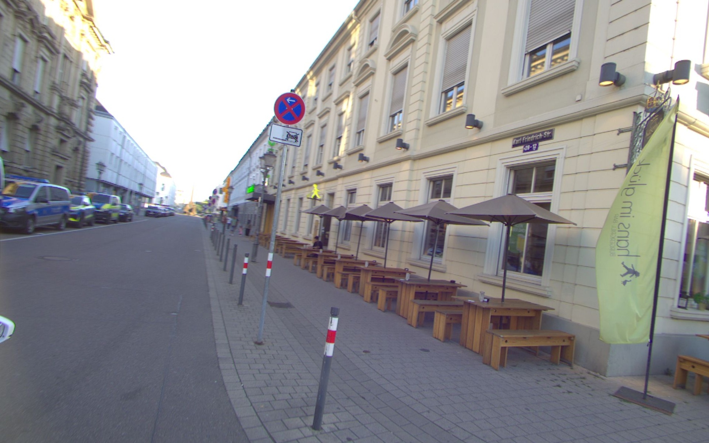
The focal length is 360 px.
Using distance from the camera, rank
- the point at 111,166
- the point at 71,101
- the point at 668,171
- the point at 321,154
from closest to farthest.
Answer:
the point at 668,171
the point at 321,154
the point at 71,101
the point at 111,166

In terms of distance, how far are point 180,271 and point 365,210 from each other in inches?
214

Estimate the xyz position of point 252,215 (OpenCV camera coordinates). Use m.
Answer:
(-12.52, -1.90, 43.82)

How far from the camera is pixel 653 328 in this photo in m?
4.47

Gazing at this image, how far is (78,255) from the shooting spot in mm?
9665

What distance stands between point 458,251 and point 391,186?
4.31m

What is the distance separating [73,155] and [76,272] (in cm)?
3759

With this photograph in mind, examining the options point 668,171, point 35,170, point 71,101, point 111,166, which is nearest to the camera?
point 668,171

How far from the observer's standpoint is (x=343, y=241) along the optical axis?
1572cm

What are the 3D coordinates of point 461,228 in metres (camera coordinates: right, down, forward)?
(2.50, -0.06, 8.63)

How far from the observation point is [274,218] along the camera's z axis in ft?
97.6

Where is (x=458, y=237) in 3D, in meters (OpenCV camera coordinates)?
(2.44, 0.13, 8.72)

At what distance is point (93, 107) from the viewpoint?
38.7m

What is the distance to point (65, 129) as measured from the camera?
3027 centimetres

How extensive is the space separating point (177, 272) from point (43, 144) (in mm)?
28267

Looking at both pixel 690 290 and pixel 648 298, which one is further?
pixel 690 290

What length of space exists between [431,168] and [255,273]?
641cm

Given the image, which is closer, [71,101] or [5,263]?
[5,263]

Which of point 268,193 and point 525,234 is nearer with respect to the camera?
point 525,234

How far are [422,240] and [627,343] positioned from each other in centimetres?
622

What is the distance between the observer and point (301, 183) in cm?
2326

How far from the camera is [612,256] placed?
14.7 ft

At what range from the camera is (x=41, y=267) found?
739 cm
